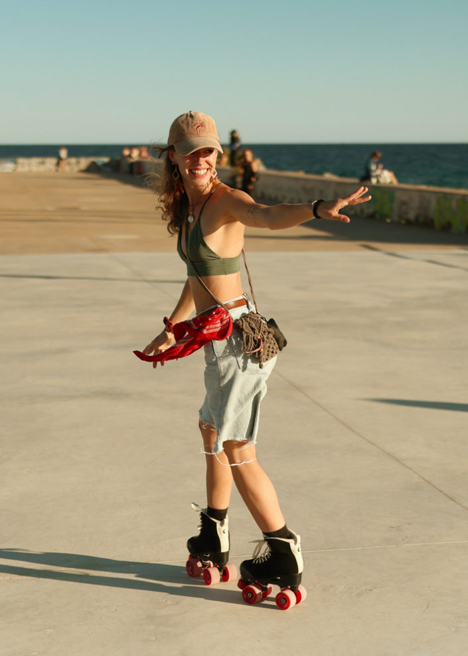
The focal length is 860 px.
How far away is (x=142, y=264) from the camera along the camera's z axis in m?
12.9

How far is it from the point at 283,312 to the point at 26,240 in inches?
329

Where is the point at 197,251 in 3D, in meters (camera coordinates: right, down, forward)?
(-0.14, -0.29, 3.27)

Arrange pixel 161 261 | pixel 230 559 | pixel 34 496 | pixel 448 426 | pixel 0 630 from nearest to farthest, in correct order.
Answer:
pixel 0 630
pixel 230 559
pixel 34 496
pixel 448 426
pixel 161 261

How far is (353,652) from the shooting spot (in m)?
2.94

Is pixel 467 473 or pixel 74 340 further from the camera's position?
pixel 74 340

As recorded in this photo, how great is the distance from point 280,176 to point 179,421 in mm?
21121

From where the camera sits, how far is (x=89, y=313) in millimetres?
9031

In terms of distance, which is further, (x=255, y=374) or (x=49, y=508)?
(x=49, y=508)

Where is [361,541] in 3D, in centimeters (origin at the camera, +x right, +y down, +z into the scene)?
(57, 95, 383)

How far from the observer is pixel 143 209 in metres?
24.1

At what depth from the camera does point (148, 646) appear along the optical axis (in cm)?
297

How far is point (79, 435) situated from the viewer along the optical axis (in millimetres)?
5258

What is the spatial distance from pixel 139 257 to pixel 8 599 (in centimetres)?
1071

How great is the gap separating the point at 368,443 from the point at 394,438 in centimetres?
20

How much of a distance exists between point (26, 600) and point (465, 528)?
1.99 meters

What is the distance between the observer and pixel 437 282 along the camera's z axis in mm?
11180

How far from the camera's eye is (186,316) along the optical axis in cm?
374

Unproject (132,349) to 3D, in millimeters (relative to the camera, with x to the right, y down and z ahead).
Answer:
(-875, 183, 7395)

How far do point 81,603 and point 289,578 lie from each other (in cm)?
80

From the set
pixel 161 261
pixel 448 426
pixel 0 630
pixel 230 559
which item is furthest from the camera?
pixel 161 261

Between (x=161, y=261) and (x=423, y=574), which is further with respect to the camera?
(x=161, y=261)

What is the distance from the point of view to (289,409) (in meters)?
5.80
